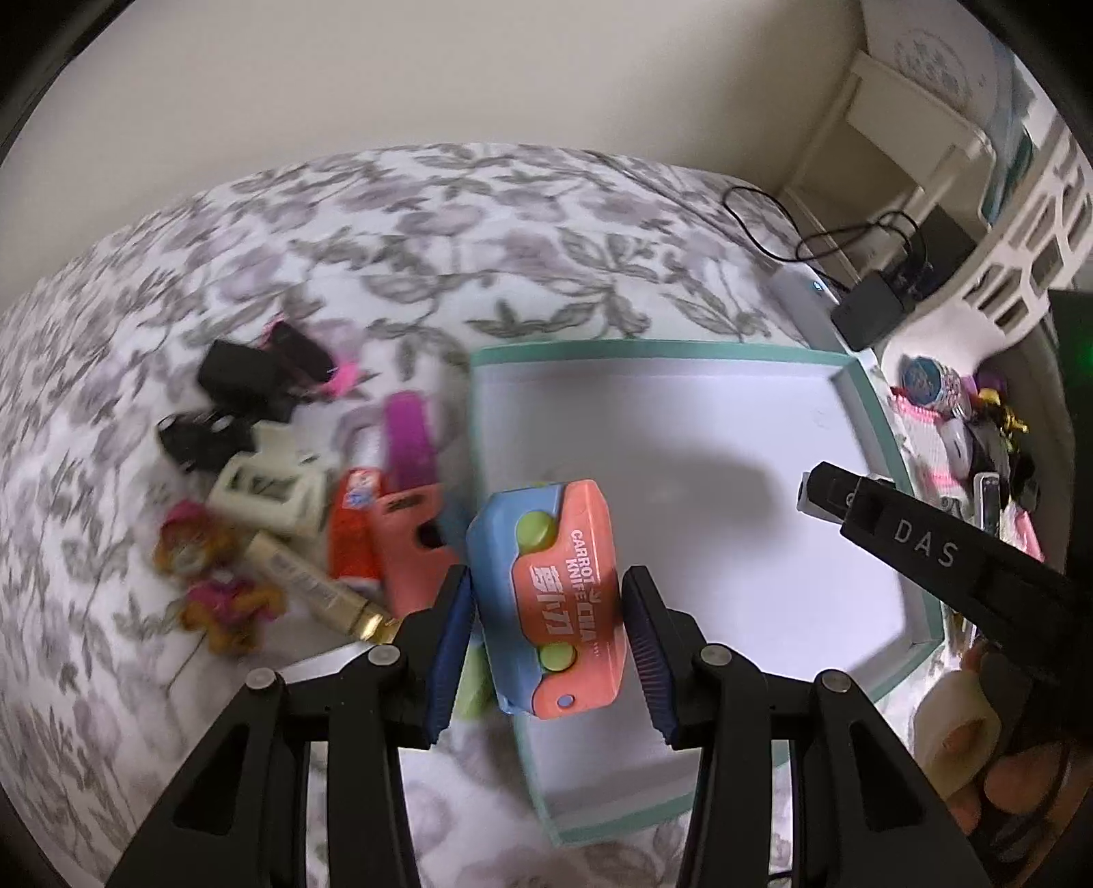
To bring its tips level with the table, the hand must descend 6.1 cm.
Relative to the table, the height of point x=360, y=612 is 1.8 cm.
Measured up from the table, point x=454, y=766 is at 0.0 cm.
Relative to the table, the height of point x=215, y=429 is 3.2 cm.
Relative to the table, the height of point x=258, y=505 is 2.7 cm.
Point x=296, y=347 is 4.2 cm above the table.
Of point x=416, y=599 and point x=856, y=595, point x=416, y=599 is higher.
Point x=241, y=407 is 2.3 cm above the table.
